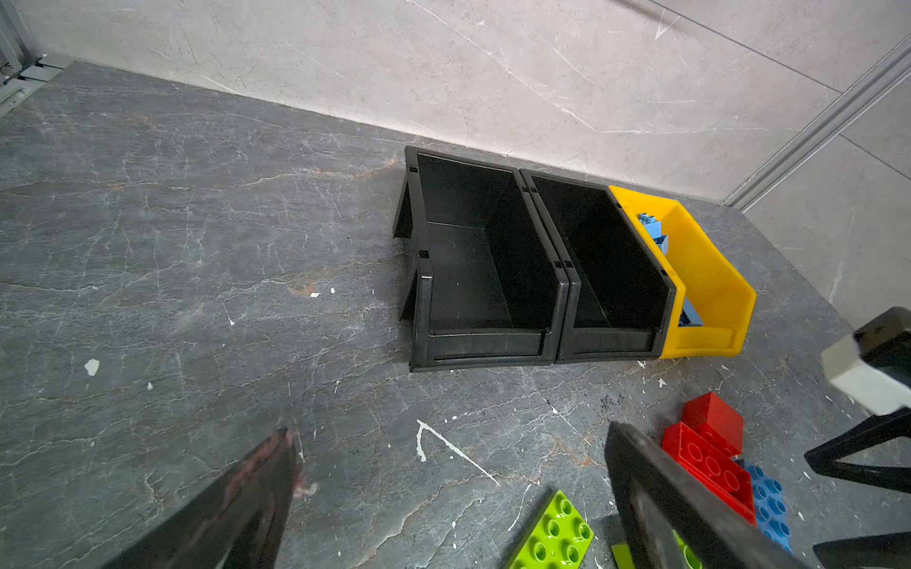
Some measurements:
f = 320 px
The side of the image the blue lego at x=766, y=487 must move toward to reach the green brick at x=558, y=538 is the left.
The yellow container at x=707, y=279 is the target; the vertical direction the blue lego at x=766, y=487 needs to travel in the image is up.
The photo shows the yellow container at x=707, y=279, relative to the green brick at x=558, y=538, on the right.
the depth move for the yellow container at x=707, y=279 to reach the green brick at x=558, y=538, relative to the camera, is closer
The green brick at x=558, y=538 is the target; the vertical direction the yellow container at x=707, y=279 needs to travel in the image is down.
